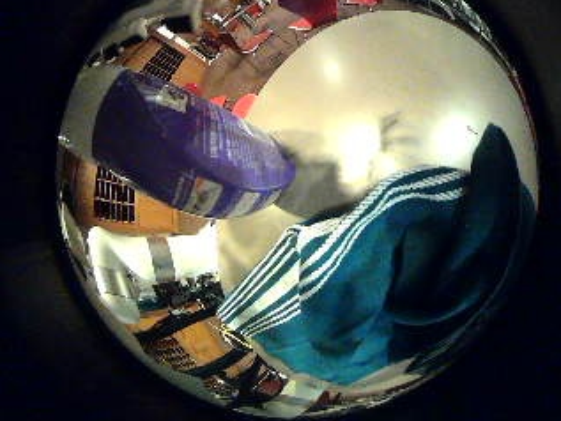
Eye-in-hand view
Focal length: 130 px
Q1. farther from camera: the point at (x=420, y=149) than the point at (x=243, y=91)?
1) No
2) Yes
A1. 1

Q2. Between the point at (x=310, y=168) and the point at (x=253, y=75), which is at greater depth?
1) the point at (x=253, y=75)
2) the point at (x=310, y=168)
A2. 1

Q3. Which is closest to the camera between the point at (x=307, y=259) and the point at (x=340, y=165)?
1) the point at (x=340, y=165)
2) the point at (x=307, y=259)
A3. 2

